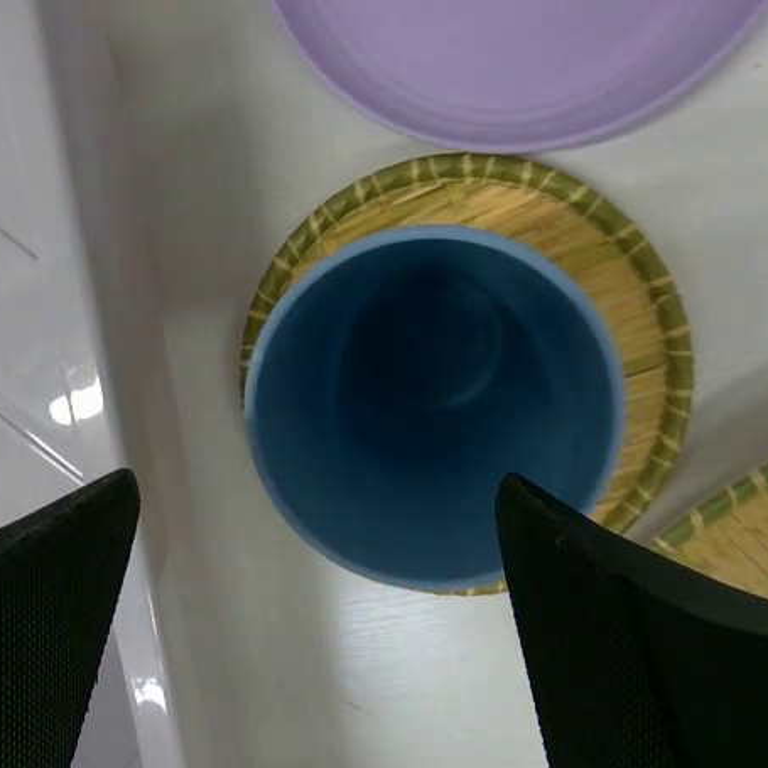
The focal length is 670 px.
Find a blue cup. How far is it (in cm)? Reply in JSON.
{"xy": [436, 362], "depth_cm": 27.6}
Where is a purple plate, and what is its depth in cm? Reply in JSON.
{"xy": [463, 75], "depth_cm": 25.9}
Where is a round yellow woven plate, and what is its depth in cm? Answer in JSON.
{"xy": [515, 198], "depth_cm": 25.3}
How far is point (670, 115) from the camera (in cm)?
25.2
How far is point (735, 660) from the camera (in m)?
0.06
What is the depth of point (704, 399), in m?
0.27
